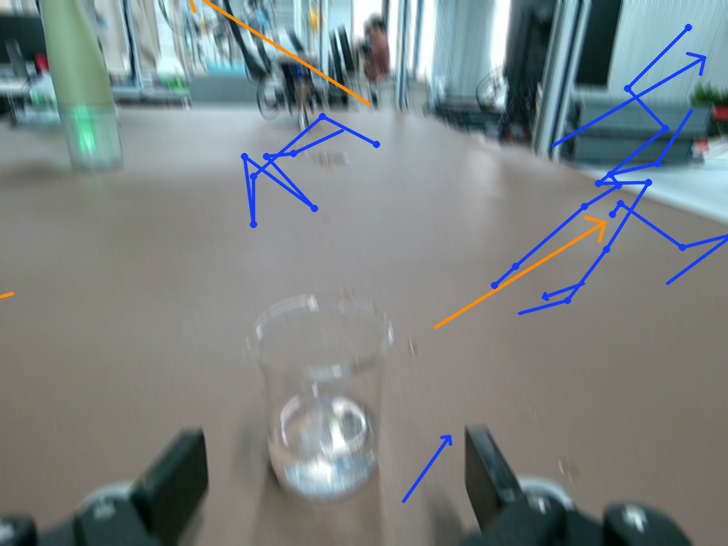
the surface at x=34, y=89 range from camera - 1019 mm
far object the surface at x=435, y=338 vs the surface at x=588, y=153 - The surface at x=588, y=153
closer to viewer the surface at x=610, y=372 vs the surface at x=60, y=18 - The surface at x=610, y=372
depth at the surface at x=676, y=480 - 178 mm
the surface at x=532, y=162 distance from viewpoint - 823 mm
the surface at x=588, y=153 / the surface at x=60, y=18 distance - 911 mm
